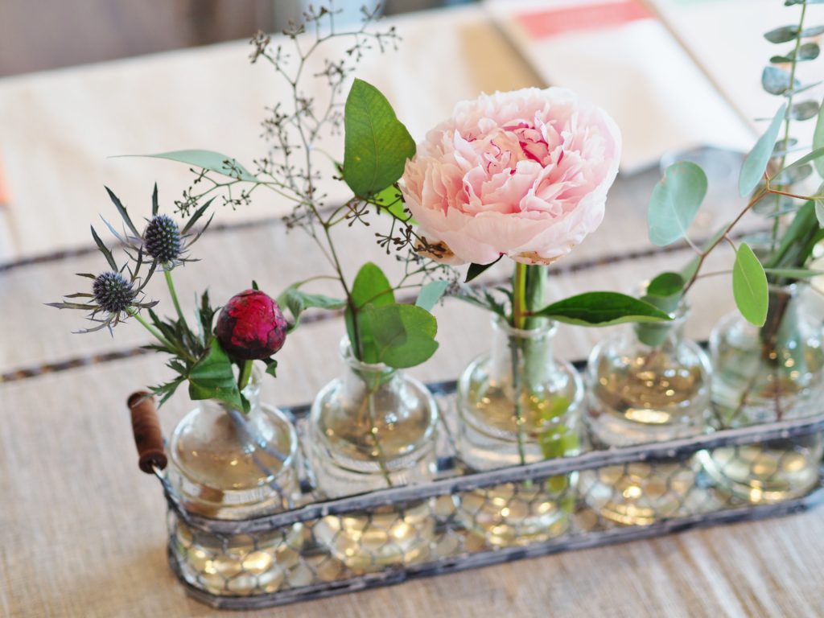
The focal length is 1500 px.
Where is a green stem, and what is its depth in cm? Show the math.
Position in the image: (517, 352)
Edge pixels: (517, 262), (522, 465)
Size in the image = sqrt((522 - 517)**2 + (465 - 262)**2) = 203 px
Physical size ~ 10.2 cm
Distance = focal length * physical size / size in the image = 1500 * 10.2 / 203 = 75.4 cm
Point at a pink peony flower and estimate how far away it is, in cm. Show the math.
Position in the image: (514, 175)
Edge pixels: (412, 213), (620, 138)
Size in the image = sqrt((620 - 412)**2 + (213 - 138)**2) = 221 px
Physical size ~ 9.5 cm
Distance = focal length * physical size / size in the image = 1500 * 9.5 / 221 = 64.5 cm
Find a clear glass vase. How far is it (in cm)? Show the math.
Position in the image: (518, 434)
Edge pixels: (513, 544), (521, 330)
Size in the image = sqrt((521 - 513)**2 + (544 - 330)**2) = 214 px
Physical size ~ 11.4 cm
Distance = focal length * physical size / size in the image = 1500 * 11.4 / 214 = 79.9 cm
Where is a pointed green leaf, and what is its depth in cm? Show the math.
Position in the image: (602, 310)
Edge pixels: (536, 311), (669, 316)
Size in the image = sqrt((669 - 536)**2 + (316 - 311)**2) = 133 px
Physical size ~ 6.4 cm
Distance = focal length * physical size / size in the image = 1500 * 6.4 / 133 = 72.2 cm
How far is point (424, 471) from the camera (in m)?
0.789
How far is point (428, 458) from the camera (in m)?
0.789
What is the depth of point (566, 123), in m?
0.654
